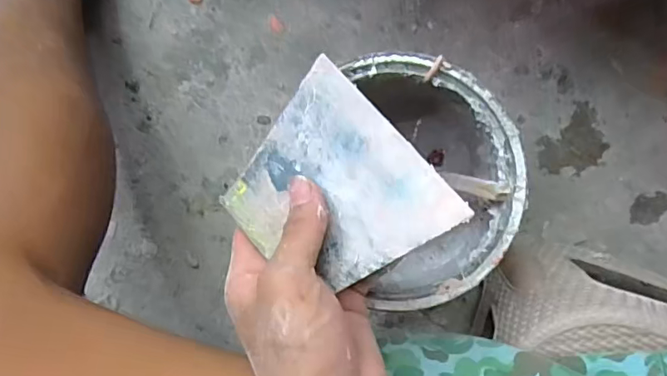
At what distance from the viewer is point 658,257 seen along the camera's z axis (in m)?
0.502

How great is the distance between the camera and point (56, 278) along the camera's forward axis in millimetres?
331

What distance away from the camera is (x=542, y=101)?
511 millimetres

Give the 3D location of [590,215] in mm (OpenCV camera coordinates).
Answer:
(257, 28, 511)

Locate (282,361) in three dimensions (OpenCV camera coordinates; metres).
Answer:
(-0.023, 0.078, 0.228)

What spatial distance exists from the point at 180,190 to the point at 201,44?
0.159 m

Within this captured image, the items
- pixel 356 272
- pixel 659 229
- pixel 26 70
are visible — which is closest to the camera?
pixel 356 272

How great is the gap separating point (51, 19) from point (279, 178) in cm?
28.8

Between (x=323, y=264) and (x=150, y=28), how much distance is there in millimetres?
395

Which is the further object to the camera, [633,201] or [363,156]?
[633,201]

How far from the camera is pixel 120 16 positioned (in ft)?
1.808

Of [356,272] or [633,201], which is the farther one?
[633,201]

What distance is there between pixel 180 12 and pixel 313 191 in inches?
14.54

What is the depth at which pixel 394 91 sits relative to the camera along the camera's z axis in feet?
1.629

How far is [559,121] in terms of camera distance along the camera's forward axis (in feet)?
1.676

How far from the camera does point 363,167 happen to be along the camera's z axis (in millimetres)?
271

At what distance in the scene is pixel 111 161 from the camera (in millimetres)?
422

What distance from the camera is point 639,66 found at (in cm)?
50.0

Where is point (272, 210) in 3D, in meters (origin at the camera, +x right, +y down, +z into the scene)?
(-0.034, 0.013, 0.283)

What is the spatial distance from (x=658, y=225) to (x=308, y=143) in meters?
0.406

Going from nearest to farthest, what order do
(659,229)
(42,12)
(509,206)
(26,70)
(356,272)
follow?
(356,272) < (509,206) < (26,70) < (42,12) < (659,229)

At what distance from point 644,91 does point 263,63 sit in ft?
1.258
